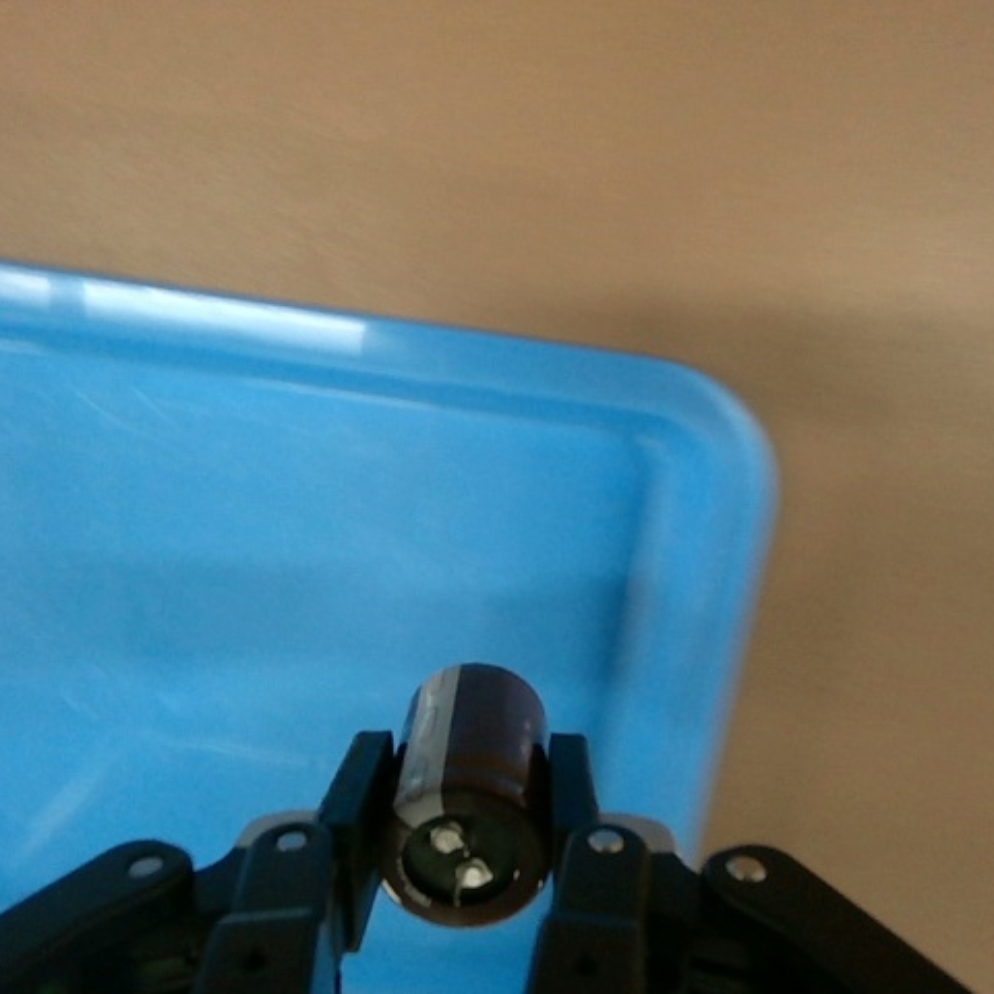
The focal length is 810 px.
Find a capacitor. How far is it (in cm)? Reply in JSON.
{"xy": [466, 833], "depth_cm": 13.2}
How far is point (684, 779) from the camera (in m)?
0.24
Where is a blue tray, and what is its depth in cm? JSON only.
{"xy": [172, 533], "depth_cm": 24.8}
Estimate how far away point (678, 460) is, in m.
0.24
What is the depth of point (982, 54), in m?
0.22
